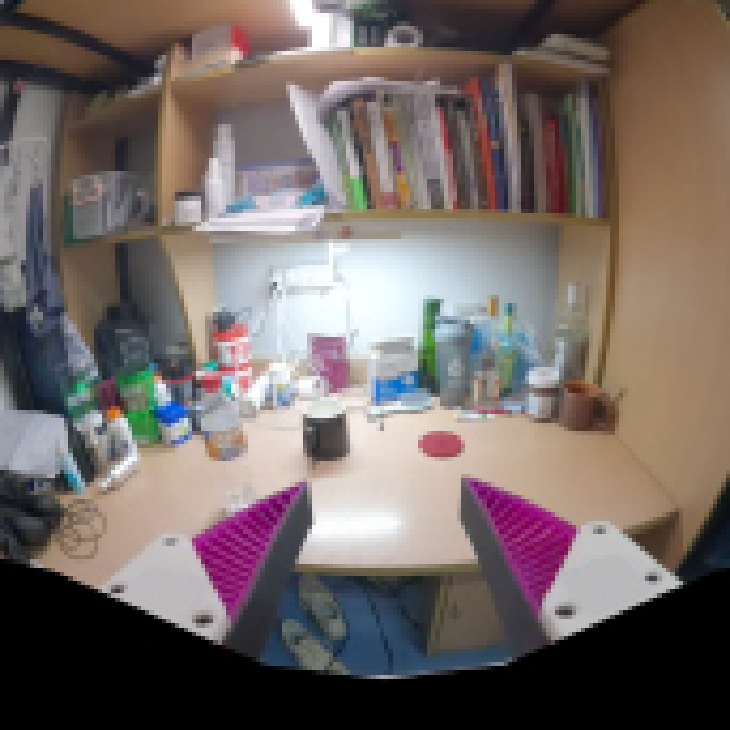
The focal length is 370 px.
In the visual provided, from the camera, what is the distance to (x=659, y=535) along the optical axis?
1.636 ft

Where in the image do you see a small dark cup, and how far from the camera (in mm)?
[326,424], 719 mm

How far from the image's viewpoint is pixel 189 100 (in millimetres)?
681

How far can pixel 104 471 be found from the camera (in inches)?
24.99

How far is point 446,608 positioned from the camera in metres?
0.719

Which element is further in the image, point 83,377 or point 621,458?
point 83,377

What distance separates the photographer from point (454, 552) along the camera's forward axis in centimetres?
49.3

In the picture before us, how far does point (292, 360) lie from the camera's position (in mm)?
1169

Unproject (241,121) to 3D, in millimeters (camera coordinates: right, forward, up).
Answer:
(-370, 861, 689)

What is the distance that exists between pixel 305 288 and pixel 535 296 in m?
0.729

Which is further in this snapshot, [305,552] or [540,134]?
[540,134]

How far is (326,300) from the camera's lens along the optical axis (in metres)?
1.140

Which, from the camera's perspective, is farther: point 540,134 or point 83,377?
point 83,377

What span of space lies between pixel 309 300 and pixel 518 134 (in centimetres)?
76.9

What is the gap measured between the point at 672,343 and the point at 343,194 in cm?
74.1

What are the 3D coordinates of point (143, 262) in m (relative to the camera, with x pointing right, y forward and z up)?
(-0.782, 1.098, 0.340)

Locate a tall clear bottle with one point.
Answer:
[569,326]

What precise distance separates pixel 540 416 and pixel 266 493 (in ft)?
2.089

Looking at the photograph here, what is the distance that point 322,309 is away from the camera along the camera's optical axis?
114.9 centimetres

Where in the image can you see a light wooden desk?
(386, 497)
